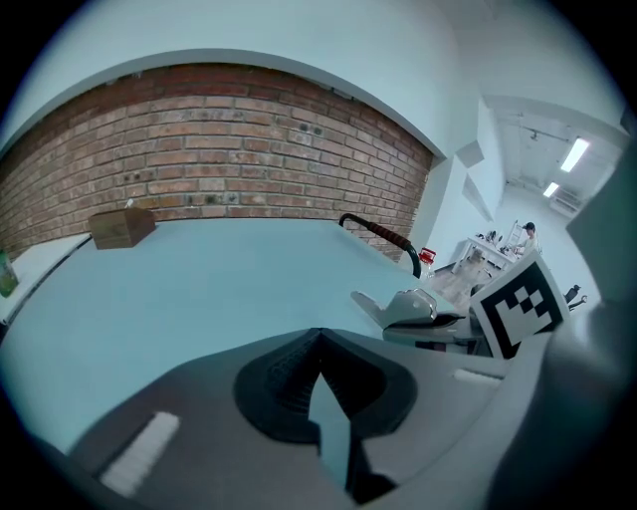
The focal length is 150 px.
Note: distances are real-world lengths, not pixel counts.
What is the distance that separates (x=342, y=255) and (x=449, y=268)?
10.987ft

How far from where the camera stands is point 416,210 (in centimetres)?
116.9

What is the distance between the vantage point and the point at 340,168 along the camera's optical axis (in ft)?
2.378

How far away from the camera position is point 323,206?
2.603 ft

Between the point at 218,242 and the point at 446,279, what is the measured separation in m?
3.027

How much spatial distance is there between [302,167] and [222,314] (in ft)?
2.206

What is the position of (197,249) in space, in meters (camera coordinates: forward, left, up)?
(0.357, 0.340, 0.014)

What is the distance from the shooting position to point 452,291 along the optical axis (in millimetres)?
1774

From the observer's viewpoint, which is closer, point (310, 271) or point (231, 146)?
point (310, 271)

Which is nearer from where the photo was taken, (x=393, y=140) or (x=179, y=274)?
(x=179, y=274)

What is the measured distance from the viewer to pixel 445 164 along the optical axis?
88.2 cm

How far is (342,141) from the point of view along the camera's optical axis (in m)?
0.655

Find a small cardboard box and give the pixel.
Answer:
(121, 226)

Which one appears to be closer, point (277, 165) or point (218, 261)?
point (218, 261)

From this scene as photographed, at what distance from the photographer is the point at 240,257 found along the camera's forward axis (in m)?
0.367

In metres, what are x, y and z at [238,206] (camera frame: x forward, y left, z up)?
(0.610, 0.358, 0.216)

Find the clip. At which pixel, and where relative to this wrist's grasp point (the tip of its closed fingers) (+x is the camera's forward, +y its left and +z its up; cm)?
(404,304), offset (4.3, -9.1, -0.4)

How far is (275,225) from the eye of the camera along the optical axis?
0.613m
